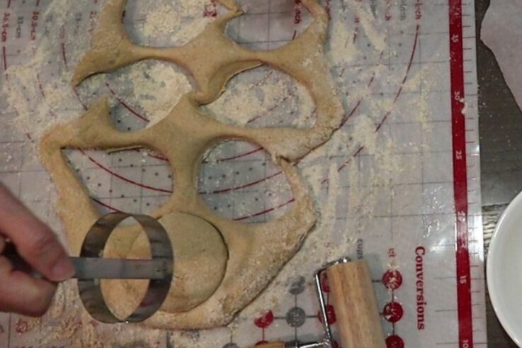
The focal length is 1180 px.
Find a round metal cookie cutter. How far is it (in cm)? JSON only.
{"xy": [154, 284], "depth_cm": 84.0}
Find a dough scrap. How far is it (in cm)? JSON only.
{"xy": [200, 137], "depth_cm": 94.6}
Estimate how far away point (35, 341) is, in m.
0.935
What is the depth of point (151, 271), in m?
0.828
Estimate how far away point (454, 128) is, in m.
0.948
